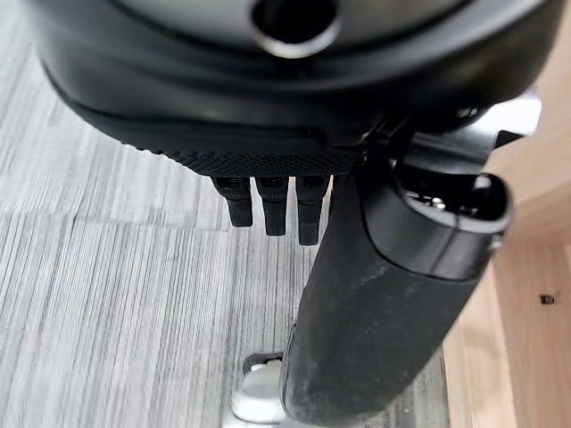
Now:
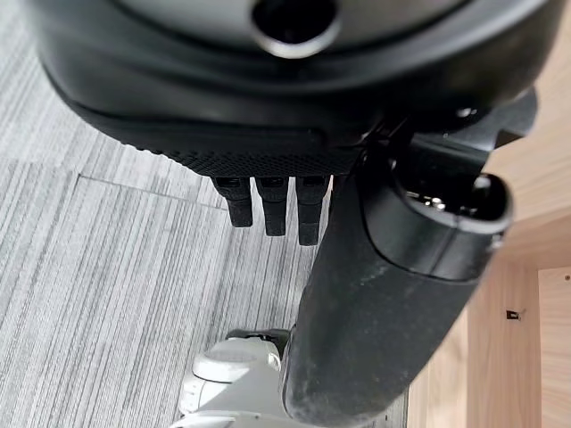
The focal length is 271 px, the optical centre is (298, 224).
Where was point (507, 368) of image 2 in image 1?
[550, 357]
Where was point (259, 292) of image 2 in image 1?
[272, 311]
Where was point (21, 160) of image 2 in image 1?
[16, 212]
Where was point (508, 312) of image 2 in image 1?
[542, 296]
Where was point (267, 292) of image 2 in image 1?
[280, 310]
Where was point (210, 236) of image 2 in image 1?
[213, 259]
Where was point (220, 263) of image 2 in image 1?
[228, 286]
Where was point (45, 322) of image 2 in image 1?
[57, 370]
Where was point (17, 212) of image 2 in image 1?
[17, 262]
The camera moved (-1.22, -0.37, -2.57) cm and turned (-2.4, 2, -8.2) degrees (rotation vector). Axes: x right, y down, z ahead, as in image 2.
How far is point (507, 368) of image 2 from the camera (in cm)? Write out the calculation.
Match in image 1: (550, 357)
Lens distortion: small
With the camera's turn undone = (550, 357) rotated by (2.4, -2, 8.2) degrees = (508, 371)
Shift in y = 371 − 368 = 3 px, too small to triangulate
Depth ≈ 65.5 cm
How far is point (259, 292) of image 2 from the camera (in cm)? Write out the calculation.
Match in image 1: (272, 311)
Lens distortion: small
With the camera's turn undone = (272, 311) rotated by (2.4, -2, 8.2) degrees = (252, 294)
Shift in x = 252 − 259 = -7 px, too small to triangulate
Depth ≈ 61.9 cm
